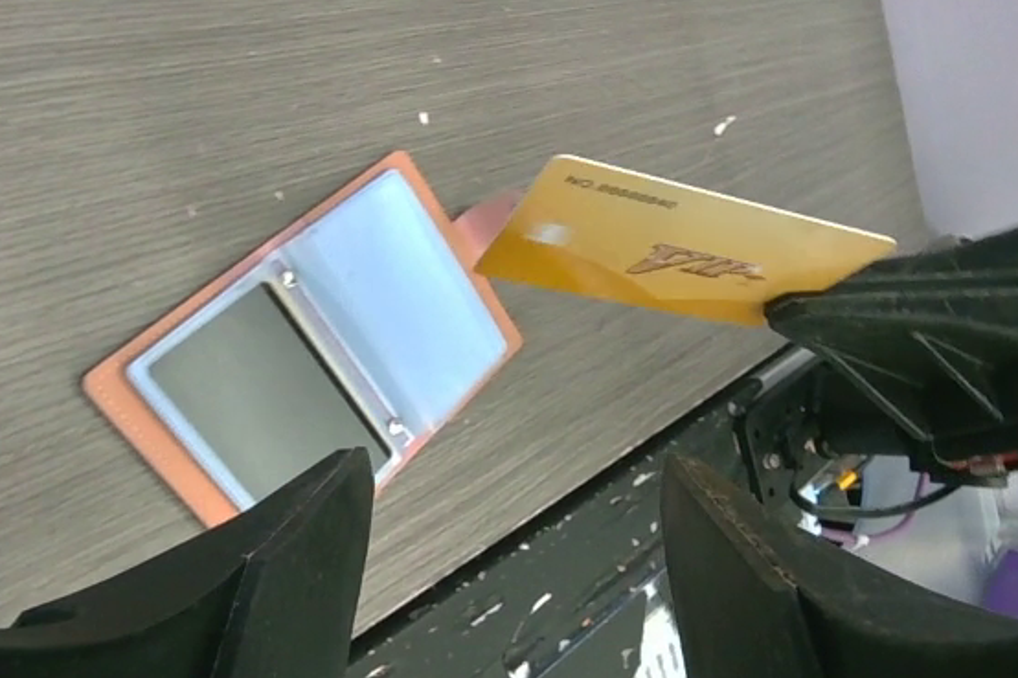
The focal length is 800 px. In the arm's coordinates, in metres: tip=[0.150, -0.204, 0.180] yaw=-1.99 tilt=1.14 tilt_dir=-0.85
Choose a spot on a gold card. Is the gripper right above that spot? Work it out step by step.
Gold card: at (616, 236)
Going straight down, the gripper lands at: (196, 456)
Offset right in the picture ~ 0.034 m
Offset up in the picture ~ 0.050 m
Picture right, in the arm's axes = (cos(yaw), sin(yaw)) = (cos(-1.99), sin(-1.99)) = (-0.407, -0.913)
Picture up, in the arm's axes = (-sin(yaw), cos(yaw)) = (0.913, -0.407)
Move = offset right * picture right + offset up * picture up = 0.034 * (-0.407, -0.913) + 0.050 * (0.913, -0.407) = (0.032, -0.051) m
New position = tip + move = (0.150, -0.204) + (0.032, -0.051) = (0.182, -0.255) m
Distance to move = sqrt(0.032**2 + (-0.051)**2) = 0.060 m
Lined up (within 0.02 m)? 0.060 >= 0.02, so no
